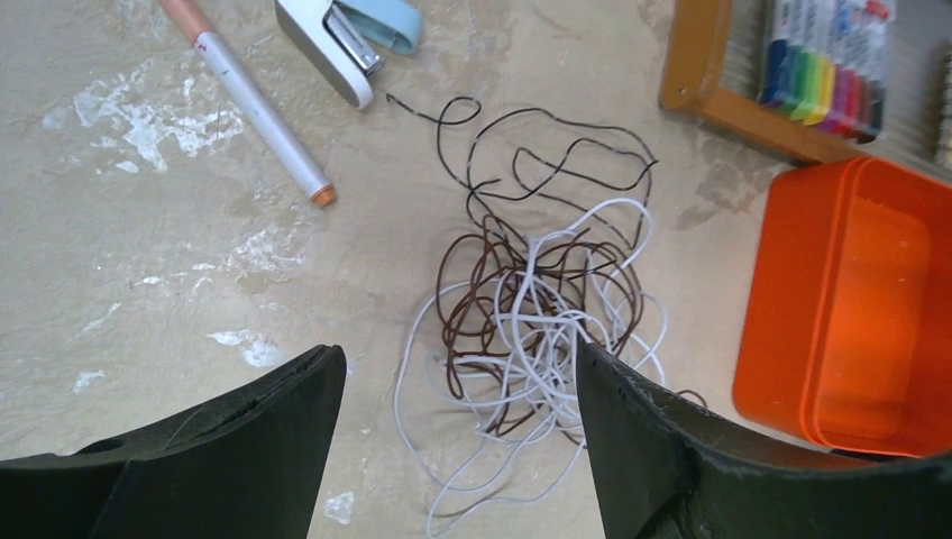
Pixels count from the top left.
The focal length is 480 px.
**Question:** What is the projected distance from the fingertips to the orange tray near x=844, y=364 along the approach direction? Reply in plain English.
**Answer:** To be level with the orange tray, the gripper must still advance 0.118 m.

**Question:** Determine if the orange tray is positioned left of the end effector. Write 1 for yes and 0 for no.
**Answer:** 0

